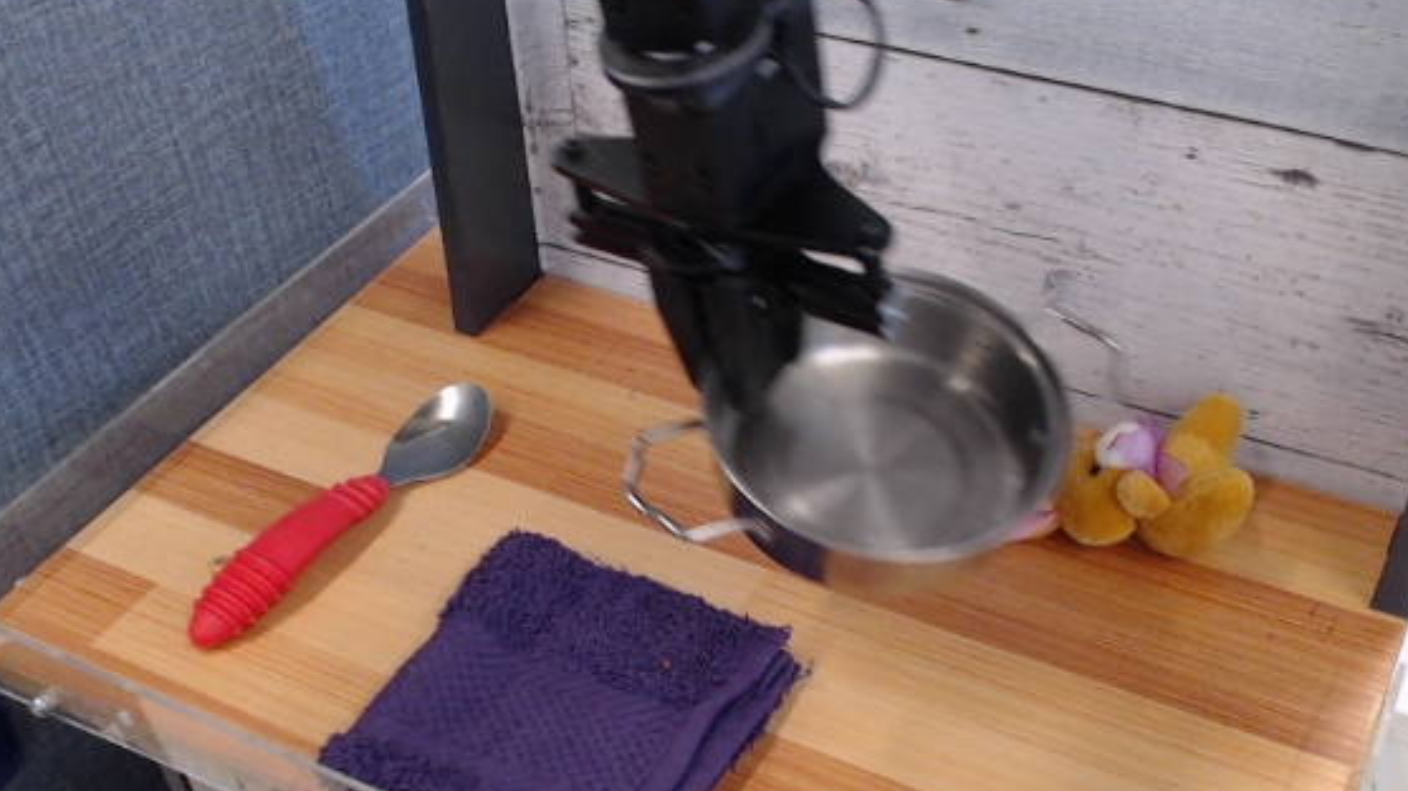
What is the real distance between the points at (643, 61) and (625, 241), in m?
0.074
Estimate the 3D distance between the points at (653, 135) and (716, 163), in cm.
1.8
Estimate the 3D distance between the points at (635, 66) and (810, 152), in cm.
6.2
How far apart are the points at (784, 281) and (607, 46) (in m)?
0.073
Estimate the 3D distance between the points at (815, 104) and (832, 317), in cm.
5.4
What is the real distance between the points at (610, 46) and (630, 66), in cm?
1.1
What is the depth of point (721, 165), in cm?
36.8
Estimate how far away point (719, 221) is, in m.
0.382
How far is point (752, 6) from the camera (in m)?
0.360
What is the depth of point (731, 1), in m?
0.347
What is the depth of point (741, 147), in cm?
37.1
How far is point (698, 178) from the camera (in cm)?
37.4
